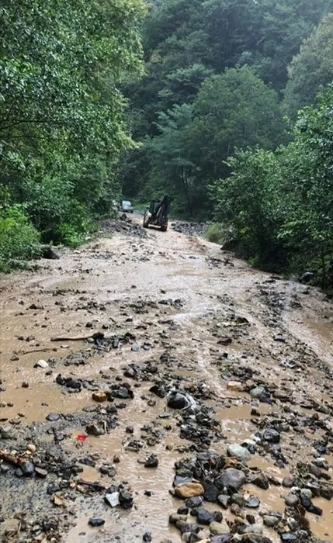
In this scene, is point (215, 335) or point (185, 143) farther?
point (185, 143)

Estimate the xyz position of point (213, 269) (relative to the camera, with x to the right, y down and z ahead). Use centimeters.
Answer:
(145, -6, 1325)

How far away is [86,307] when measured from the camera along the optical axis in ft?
24.6

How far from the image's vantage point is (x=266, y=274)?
13.5 metres

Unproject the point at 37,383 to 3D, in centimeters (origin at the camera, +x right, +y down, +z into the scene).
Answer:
(-133, 116, 441)

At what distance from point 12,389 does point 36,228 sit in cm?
1195

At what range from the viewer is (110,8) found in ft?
48.7

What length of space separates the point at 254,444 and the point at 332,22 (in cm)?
3609

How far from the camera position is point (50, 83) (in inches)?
263

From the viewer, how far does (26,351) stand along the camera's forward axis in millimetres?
5297

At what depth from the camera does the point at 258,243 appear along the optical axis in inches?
601

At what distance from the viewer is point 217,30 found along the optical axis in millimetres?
52125

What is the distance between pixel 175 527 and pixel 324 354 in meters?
4.63

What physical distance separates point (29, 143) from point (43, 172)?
224 centimetres

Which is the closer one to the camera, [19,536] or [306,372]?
[19,536]

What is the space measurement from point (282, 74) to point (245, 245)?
35361 millimetres

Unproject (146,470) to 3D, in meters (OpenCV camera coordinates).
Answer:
(-0.15, 1.46, 3.12)

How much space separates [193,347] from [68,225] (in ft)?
39.9

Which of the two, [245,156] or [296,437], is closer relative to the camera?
[296,437]

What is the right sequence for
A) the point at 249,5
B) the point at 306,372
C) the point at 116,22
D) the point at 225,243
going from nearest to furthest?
the point at 306,372, the point at 116,22, the point at 225,243, the point at 249,5

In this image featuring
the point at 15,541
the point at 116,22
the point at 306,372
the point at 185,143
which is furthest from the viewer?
the point at 185,143

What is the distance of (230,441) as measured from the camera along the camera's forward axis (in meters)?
3.62

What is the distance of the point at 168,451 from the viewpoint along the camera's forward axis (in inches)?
133
